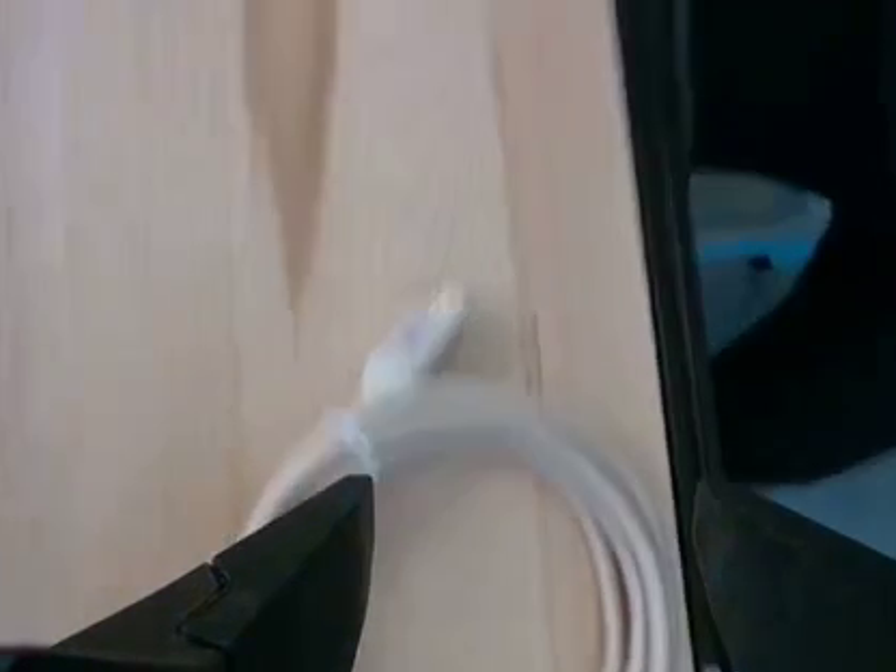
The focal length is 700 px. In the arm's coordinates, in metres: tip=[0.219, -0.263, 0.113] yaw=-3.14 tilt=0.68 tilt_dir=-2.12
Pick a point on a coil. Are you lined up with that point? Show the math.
Coil: pixel (496, 548)
Spot straight below the gripper: (357, 532)
Error right in the image ≈ 0.045 m
Error up in the image ≈ -0.005 m
Image right, in the arm's axes = (cos(yaw), sin(yaw)) = (cos(-3.14), sin(-3.14)) = (-1.000, -0.002)
Image up, in the arm's axes = (-sin(yaw), cos(yaw)) = (0.002, -1.000)
Move = error right × image right + error up × image up = 0.045 × (-1.000, -0.002) + (-0.005) × (0.002, -1.000) = (-0.045, 0.005) m
Target = tip + move = (0.219, -0.263) + (-0.045, 0.005) = (0.174, -0.258) m
Length of the move = √((-0.045)² + 0.005²) = 0.045 m
Lined up (within 0.02 m)? 0.045 ≥ 0.02, so no
